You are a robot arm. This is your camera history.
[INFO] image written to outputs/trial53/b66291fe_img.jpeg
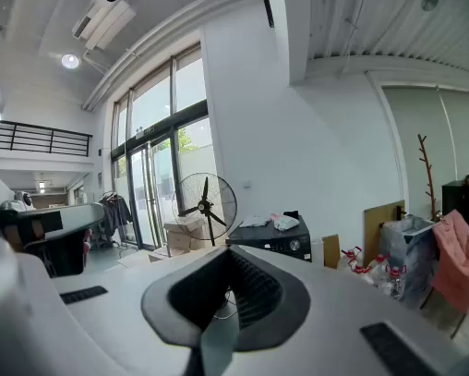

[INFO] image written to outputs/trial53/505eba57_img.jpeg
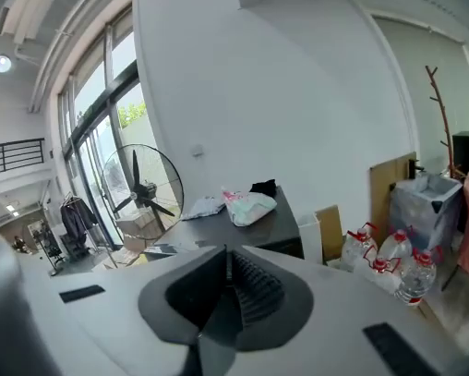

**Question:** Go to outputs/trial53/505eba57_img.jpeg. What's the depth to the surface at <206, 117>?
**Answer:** roughly 4.0 feet

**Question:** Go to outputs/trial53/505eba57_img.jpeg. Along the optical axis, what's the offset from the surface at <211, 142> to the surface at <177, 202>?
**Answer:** roughly 0.8 feet

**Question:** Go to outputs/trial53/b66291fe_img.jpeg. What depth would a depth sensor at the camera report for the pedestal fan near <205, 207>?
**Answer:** roughly 6.2 feet

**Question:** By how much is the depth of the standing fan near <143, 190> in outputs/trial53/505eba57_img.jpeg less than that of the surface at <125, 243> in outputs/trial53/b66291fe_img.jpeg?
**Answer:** 9.2 feet

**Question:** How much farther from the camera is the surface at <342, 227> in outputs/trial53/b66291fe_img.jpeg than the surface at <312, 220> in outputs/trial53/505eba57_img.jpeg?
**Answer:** 1.7 feet

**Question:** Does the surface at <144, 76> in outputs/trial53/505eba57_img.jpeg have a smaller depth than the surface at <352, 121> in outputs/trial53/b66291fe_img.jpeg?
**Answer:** yes

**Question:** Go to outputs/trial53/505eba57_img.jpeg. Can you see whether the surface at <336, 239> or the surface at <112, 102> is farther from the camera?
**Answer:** the surface at <112, 102>

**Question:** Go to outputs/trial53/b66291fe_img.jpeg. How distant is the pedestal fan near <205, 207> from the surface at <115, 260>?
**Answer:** roughly 11.5 feet

